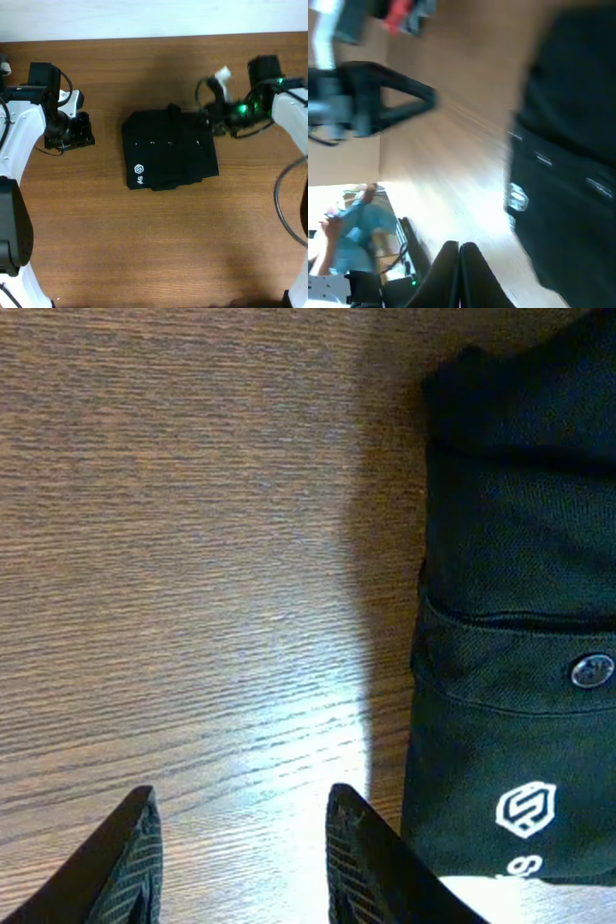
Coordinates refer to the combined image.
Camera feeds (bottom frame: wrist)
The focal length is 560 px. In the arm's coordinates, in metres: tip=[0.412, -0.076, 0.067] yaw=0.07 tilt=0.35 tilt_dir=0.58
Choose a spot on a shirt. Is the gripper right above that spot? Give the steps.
Shirt: at (604, 601)
Spot straight below the gripper: (165, 660)
Gap right in the image ≈ 0.124 m
Gap up in the image ≈ 0.019 m
Image right, in the arm's axes = (cos(yaw), sin(yaw)) = (cos(0.07), sin(0.07)) = (0.998, 0.070)
Image up, in the arm's axes = (-sin(yaw), cos(yaw)) = (-0.070, 0.998)
Move = gap right × image right + gap up × image up = 0.124 × (0.998, 0.070) + 0.019 × (-0.070, 0.998) = (0.122, 0.028) m
Goal = tip + move = (0.412, -0.076) + (0.122, 0.028) = (0.534, -0.048) m
Distance to move = √(0.122² + 0.028²) = 0.125 m
Lined up (within 0.02 m)? 0.125 ≥ 0.02, so no
